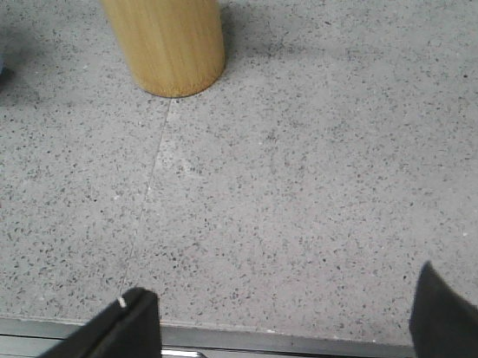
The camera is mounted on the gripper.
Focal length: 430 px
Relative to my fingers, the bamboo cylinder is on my left.
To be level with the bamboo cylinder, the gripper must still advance 21 cm.
